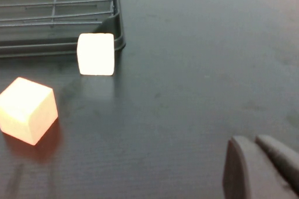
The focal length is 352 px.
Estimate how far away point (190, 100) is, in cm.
35.9
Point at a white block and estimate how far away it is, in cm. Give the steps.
Pixel: (96, 54)
Edge pixels: (95, 33), (95, 75)
Span in the image = 75 - 33 = 42 px
Physical span ≈ 4.6 cm
Depth = focal length * physical span / span in the image = 352 * 4.6 / 42 = 38.6 cm
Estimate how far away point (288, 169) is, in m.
0.094
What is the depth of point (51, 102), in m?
0.320
